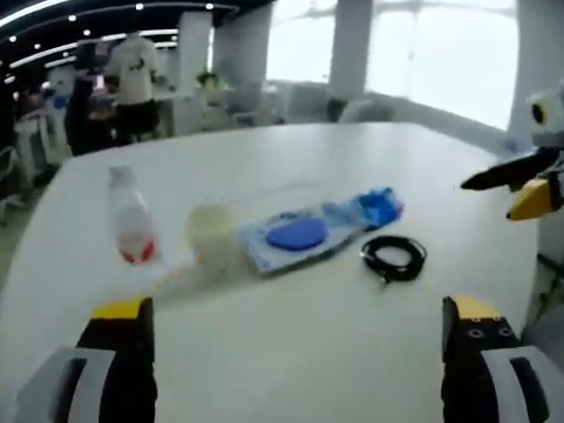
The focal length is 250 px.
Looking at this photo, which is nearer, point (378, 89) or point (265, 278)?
point (265, 278)

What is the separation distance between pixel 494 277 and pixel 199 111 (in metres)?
3.154

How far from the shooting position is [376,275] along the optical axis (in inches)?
13.43

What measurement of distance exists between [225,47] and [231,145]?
5844mm

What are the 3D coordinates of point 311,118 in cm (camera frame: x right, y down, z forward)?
(30.9, -99.2, 252.7)

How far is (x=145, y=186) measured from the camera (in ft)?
1.787

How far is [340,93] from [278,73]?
1565 millimetres

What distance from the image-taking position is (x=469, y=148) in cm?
132.2

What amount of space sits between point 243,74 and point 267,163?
16.414 ft

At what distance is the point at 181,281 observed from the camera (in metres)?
0.311

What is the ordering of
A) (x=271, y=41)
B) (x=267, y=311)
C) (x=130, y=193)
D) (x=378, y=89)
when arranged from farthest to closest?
(x=271, y=41) → (x=378, y=89) → (x=267, y=311) → (x=130, y=193)

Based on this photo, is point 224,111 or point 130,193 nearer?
point 130,193

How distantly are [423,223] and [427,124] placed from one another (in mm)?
2194

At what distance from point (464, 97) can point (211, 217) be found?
8.118ft

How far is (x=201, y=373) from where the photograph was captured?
0.204m

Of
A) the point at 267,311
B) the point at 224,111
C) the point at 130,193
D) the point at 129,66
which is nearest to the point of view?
the point at 130,193

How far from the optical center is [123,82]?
1.817 m

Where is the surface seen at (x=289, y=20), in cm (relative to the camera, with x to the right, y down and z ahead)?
(7.1, -319.7, 328.2)

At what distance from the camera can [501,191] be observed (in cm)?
66.7

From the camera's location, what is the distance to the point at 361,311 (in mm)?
285

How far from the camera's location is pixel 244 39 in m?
4.419

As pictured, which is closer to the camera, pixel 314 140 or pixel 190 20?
pixel 314 140

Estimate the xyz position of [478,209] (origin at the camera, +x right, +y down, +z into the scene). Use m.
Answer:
(0.547, 0.003, 0.535)
